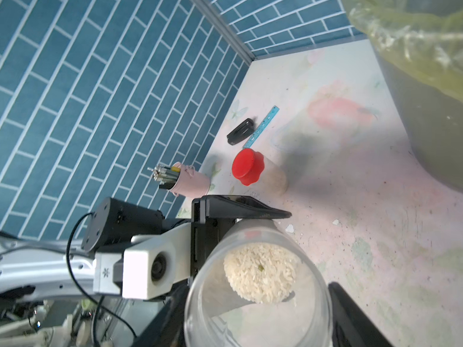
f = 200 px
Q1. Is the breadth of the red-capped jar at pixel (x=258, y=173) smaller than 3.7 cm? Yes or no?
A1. no

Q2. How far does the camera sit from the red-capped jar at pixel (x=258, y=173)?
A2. Approximately 40.8 cm.

